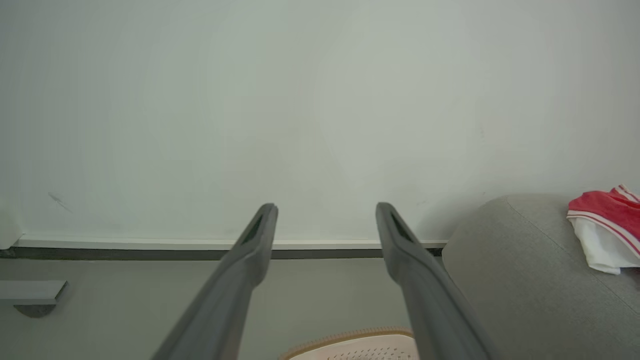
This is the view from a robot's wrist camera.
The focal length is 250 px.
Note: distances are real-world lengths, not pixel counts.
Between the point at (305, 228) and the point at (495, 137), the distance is twenty-one inches.
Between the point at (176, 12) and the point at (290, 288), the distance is twenty-four inches.
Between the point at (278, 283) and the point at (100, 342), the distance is fourteen inches.
